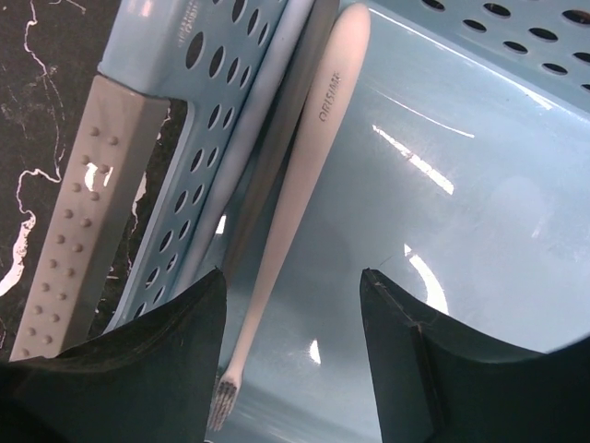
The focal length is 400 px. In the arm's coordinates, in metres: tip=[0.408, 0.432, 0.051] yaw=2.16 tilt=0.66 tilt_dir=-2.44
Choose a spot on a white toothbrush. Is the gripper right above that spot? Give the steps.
White toothbrush: pixel (335, 78)
Where the gripper would land: (298, 258)
Error right in the picture ≈ 0.014 m
Error up in the picture ≈ 0.071 m
Picture right, in the arm's axes = (cos(yaw), sin(yaw)) = (cos(2.16), sin(2.16)) = (-0.556, 0.831)
Picture up, in the arm's axes = (-sin(yaw), cos(yaw)) = (-0.831, -0.556)
Move = error right × picture right + error up × picture up = 0.014 × (-0.556, 0.831) + 0.071 × (-0.831, -0.556) = (-0.067, -0.028) m
New position = tip + move = (0.408, 0.432) + (-0.067, -0.028) = (0.341, 0.404) m
Length of the move = √((-0.067)² + (-0.028)²) = 0.073 m
Lined up (within 0.02 m)? 0.073 ≥ 0.02, so no
